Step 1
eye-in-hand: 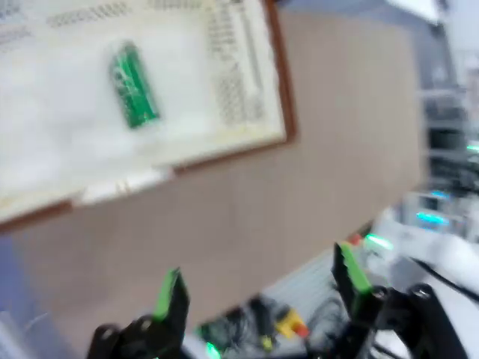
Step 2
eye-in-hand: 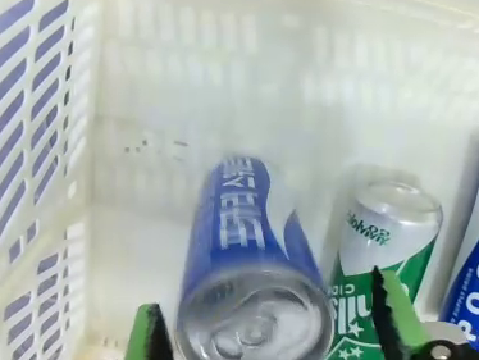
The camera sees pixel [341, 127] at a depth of 26.6cm.
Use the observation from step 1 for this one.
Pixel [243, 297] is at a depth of 50.5cm.
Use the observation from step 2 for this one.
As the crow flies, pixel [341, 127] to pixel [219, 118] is 7.1cm.
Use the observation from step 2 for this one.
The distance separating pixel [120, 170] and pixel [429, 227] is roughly 18.2cm.
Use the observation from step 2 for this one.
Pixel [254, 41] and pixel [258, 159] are 6.6cm apart.
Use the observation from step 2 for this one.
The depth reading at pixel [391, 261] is 25.8cm.
